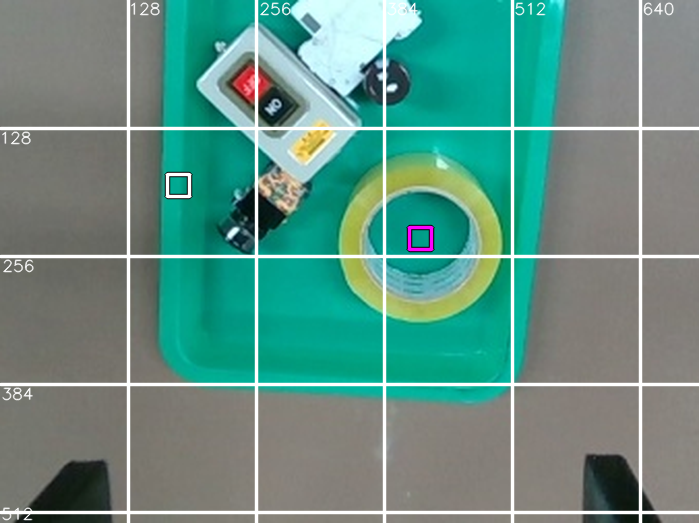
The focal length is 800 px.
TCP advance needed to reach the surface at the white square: 389 mm
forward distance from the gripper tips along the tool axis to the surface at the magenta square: 432 mm
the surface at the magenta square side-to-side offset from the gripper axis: 24 mm to the right
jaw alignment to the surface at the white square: 143 mm to the left, then 18 mm up
